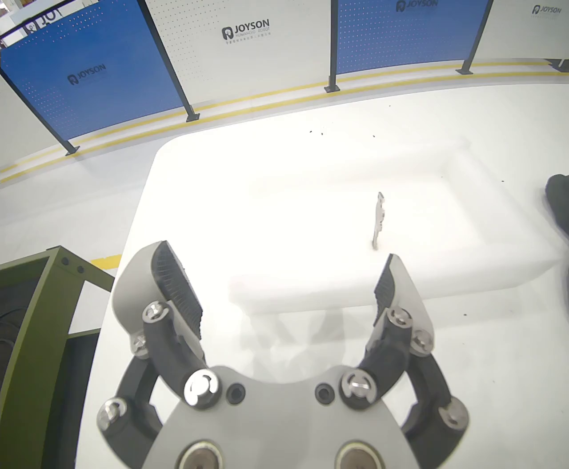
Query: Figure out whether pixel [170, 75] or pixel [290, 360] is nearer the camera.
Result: pixel [290, 360]
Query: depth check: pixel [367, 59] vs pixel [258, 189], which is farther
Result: pixel [367, 59]
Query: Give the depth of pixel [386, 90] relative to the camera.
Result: 6 ft
